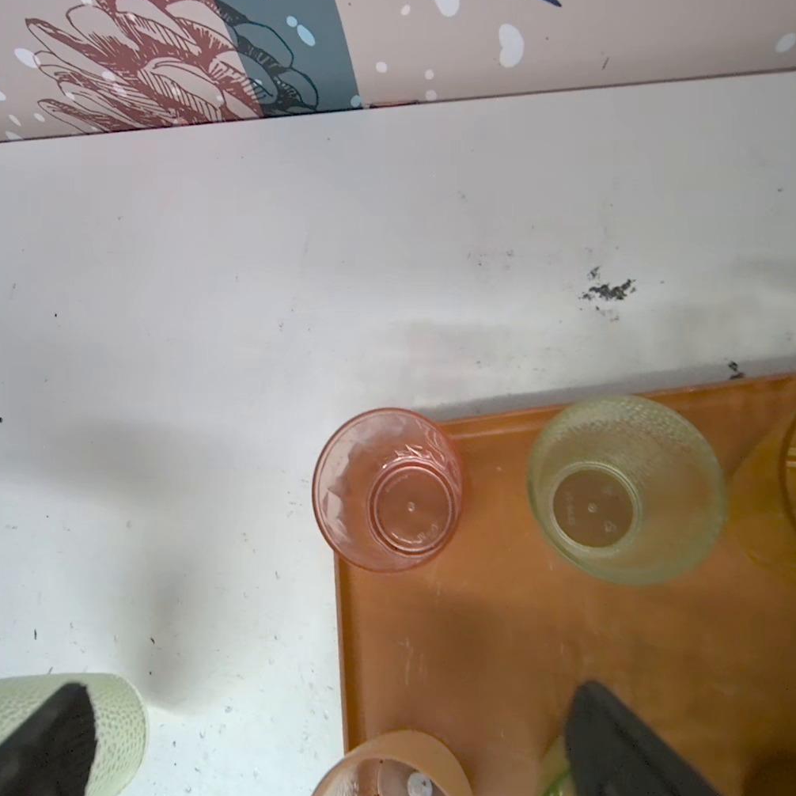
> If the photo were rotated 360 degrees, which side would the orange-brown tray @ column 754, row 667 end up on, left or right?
Right
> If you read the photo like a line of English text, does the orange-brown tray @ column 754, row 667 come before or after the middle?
After
